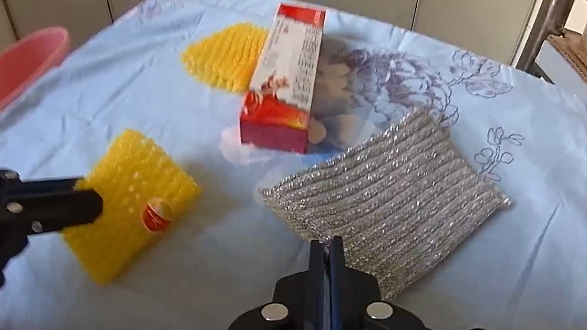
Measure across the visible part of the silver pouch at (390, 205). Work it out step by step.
Actual span ≈ 8.0 cm
Endpoints: (344, 152), (439, 263)
Span in pixels = √((439 - 344)² + (263 - 152)²) = 146 px
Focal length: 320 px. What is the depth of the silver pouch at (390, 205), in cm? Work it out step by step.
Distance = focal length × actual span / span in pixels = 320 × 8.0 / 146 = 17.5 cm
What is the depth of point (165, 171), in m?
0.157
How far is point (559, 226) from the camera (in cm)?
16.0
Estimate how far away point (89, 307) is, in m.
0.121
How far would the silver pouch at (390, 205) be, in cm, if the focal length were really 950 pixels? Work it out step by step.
Distance = focal length × actual span / span in pixels = 950 × 8.0 / 146 = 52.1 cm
